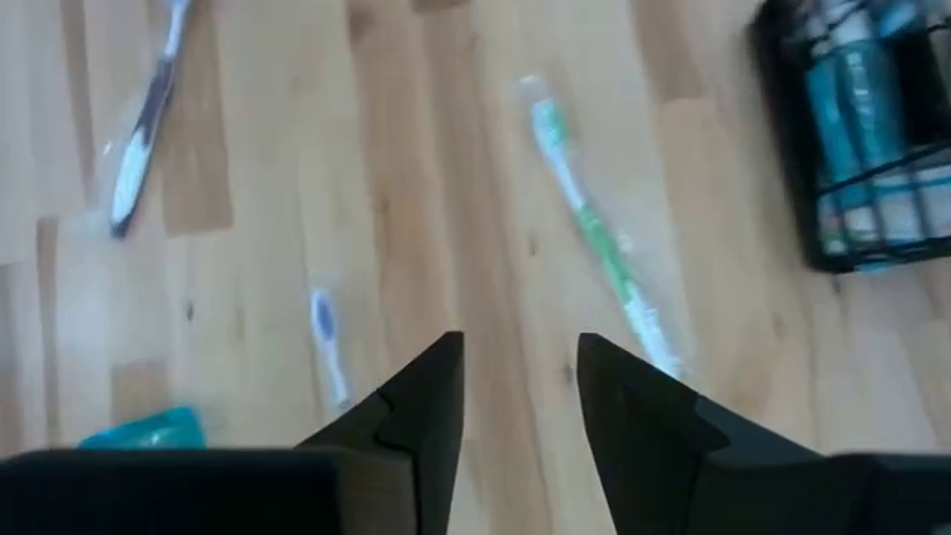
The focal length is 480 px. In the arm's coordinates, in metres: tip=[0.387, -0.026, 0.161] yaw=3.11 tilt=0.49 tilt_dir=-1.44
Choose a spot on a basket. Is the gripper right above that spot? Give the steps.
Basket: at (862, 141)
Going straight down, the gripper lands at: (519, 339)
Error right in the picture ≈ 0.169 m
Error up in the picture ≈ 0.097 m
Picture right, in the arm's axes = (cos(yaw), sin(yaw)) = (cos(3.11), sin(3.11)) = (-1.000, 0.032)
Picture up, in the arm's axes = (-sin(yaw), cos(yaw)) = (-0.032, -1.000)
Move = error right × picture right + error up × picture up = 0.169 × (-1.000, 0.032) + 0.097 × (-0.032, -1.000) = (-0.172, -0.092) m
Target = tip + move = (0.387, -0.026) + (-0.172, -0.092) = (0.215, -0.118) m
Length of the move = √((-0.172)² + (-0.092)²) = 0.195 m
Lined up (within 0.02 m)? 0.195 ≥ 0.02, so no
